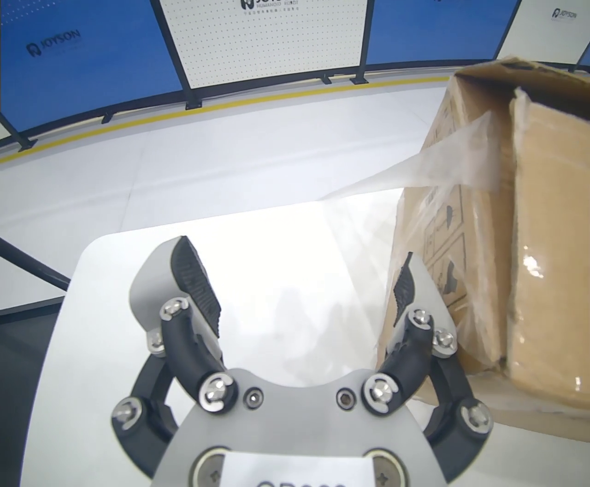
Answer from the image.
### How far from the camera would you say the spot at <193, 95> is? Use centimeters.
175.9 centimeters.

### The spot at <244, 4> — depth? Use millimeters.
About 1397 millimeters from the camera.

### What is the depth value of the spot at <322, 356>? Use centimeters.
Roughly 21.1 centimeters from the viewpoint.

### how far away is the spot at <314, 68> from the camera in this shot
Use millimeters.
1840 millimeters.

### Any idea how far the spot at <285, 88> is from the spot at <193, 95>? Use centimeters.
Straight line: 78.0 centimeters.

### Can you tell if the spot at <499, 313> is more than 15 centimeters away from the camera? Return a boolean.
False

